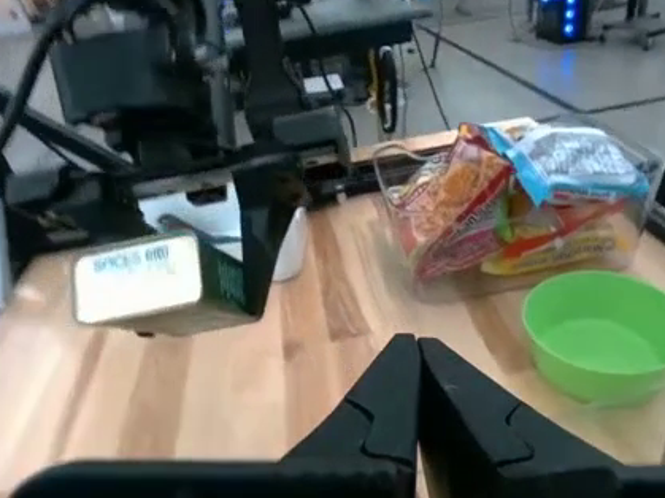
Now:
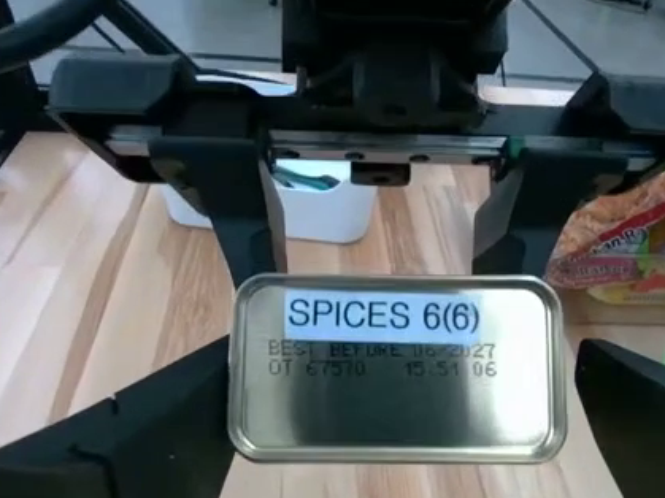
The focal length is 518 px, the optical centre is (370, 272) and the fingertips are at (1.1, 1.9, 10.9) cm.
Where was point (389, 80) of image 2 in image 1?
[157, 151]
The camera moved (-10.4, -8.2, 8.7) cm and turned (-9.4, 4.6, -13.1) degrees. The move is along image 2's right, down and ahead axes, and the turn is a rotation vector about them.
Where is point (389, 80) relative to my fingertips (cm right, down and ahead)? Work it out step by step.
In image 1: (157, 151)
Lens distortion: small
Without the rotation = (157, 151) rotated by (9.4, -4.6, 13.1) degrees = (139, -5)
Disparity in x = 139 - 389 = -250 px
Pixels from centre = 139 - 370 = -231 px
Depth = (focal length · move right - pixels from centre · move ahead) / disparity = (518 · (-10.4) - (-231) · 8.7) / (-250) = (-5387.2 - (-2009.7)) / (-250) = -3377.5 / (-250) = 13.5 cm
Right of the camera = (x - centre x) · depth / focal length = (389 - 370) · 13.5 / 518 = 0.5 cm
Down from the camera = (y - centre y) · depth / focal length = (80 - 272) · 13.5 / 518 = -5.0 cm
From the fingertips = (right, down, depth) - fingertips = (0.5, -5.0, 13.5) - (1.1, 1.9, 10.9) = (-0.6, -6.9, 2.6) cm
Between the fingers? no
